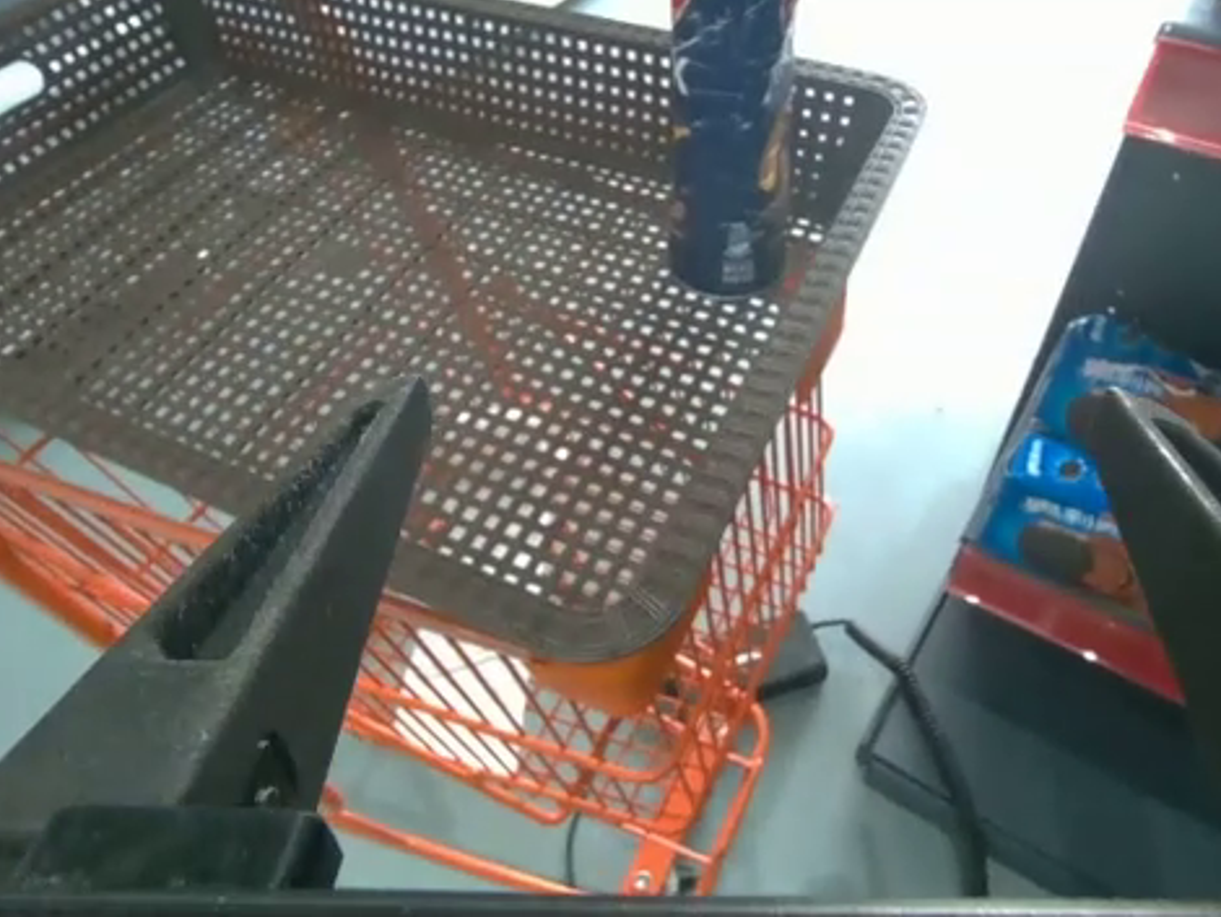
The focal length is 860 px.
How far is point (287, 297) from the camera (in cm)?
46.8
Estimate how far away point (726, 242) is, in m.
0.425
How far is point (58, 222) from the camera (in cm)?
51.5
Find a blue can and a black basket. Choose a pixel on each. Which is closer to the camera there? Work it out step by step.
Blue can: at (723, 229), depth ~ 41.8 cm
Black basket: at (318, 190), depth ~ 52.9 cm
Depths: 41.8 < 52.9
Closer to the camera: blue can
